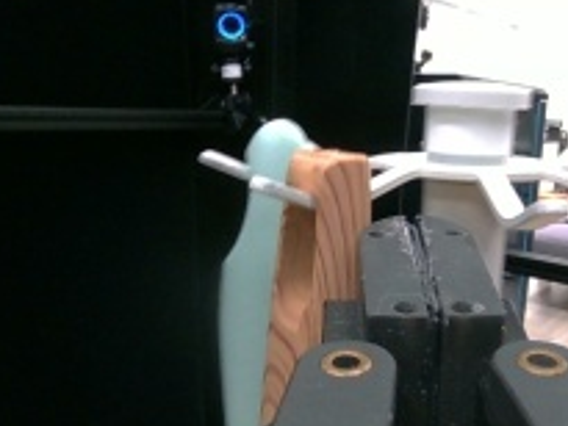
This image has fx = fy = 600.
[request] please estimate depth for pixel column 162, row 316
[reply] 1.38 m
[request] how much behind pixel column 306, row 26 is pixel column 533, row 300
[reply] 1.90 m
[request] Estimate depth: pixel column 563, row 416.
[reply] 0.06 m
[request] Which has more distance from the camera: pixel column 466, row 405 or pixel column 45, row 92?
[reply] Pixel column 45, row 92
